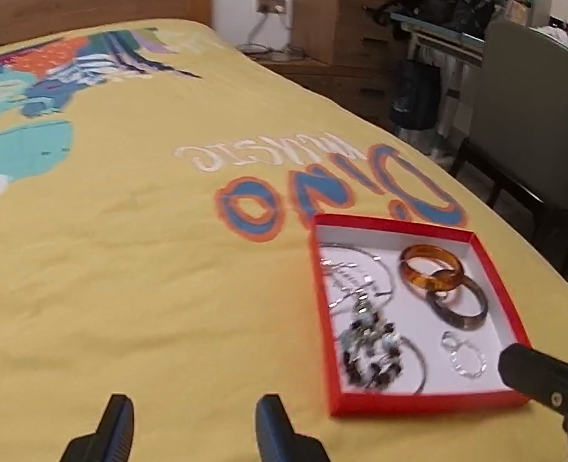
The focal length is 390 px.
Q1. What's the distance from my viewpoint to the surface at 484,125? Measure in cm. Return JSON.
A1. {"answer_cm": 104.5}

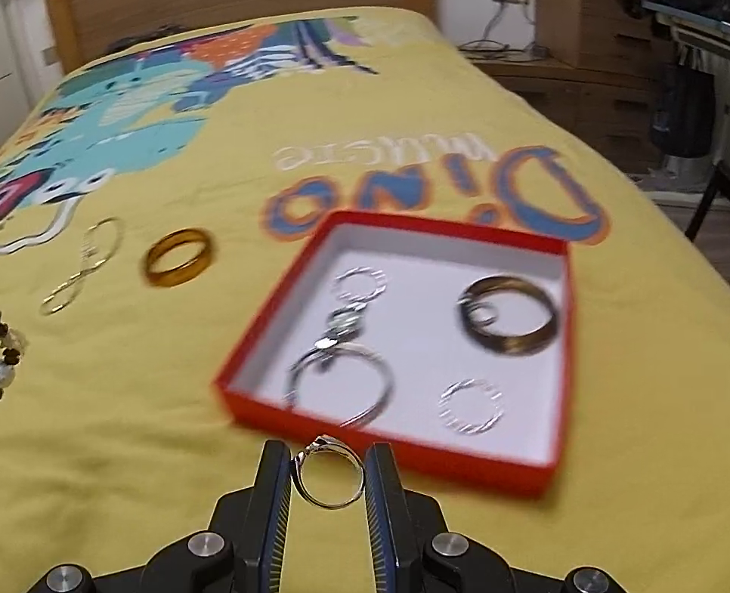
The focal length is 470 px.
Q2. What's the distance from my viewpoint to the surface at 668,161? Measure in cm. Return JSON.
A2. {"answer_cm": 157.4}

